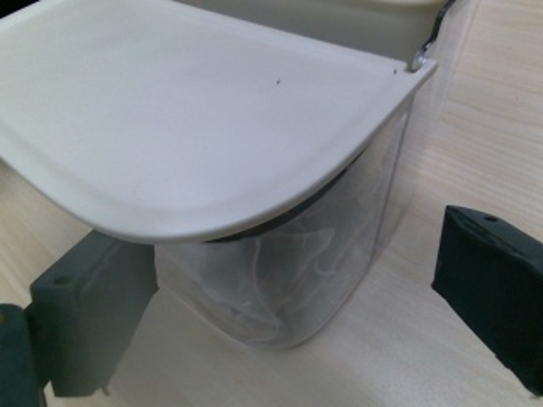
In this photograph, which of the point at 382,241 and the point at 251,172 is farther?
the point at 382,241

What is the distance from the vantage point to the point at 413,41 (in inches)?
4.09

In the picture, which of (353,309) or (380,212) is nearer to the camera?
(380,212)

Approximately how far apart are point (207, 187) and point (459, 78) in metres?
0.263

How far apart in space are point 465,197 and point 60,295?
219mm

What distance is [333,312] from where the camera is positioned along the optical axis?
17.8cm

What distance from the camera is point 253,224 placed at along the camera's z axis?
0.089 metres

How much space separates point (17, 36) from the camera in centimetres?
15.7

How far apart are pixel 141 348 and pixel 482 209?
0.663ft

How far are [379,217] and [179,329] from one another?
0.382 ft

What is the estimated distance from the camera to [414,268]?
0.196m

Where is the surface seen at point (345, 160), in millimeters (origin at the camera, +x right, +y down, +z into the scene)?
(19, -11, 94)

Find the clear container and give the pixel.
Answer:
[304,262]

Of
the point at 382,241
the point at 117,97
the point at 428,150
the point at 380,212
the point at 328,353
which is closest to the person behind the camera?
the point at 117,97

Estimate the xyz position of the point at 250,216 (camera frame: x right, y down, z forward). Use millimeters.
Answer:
(-5, 3, 88)

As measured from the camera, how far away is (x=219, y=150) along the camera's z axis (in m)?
0.104

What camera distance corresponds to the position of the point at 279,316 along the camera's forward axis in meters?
0.140

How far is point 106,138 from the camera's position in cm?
11.3
